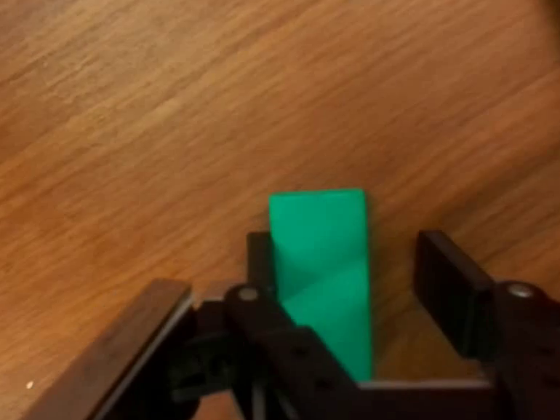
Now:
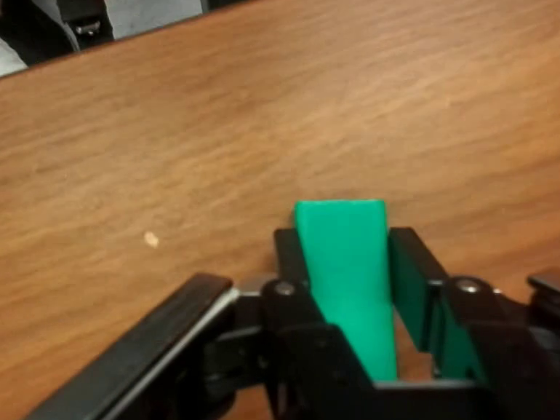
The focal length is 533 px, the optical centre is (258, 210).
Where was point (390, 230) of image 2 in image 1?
moved
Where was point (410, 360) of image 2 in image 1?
on the gripper
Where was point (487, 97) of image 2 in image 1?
out of view
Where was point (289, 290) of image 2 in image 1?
on the gripper
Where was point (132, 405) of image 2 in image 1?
on the gripper
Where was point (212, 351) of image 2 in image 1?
on the gripper
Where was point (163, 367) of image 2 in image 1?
on the gripper
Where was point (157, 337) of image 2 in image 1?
on the gripper
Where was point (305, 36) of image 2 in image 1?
out of view
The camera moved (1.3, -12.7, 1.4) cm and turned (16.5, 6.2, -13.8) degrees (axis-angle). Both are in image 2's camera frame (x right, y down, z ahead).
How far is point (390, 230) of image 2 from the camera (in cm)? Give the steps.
Same point in image 1: it moved, so can't triangulate
Depth ≈ 17.5 cm
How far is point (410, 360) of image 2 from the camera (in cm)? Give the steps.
Same point in image 1: it moves with the camera, so can't triangulate
Depth ≈ 11.1 cm
